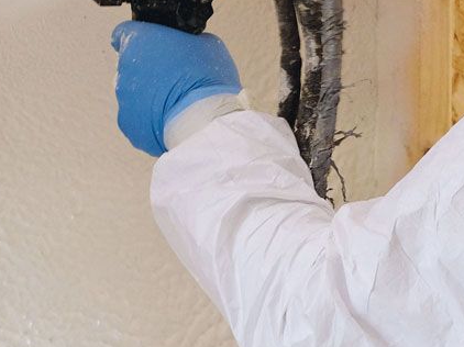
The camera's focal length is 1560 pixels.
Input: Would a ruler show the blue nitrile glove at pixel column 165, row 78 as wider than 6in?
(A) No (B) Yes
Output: A
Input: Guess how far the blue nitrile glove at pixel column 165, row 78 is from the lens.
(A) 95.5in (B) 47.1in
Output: B
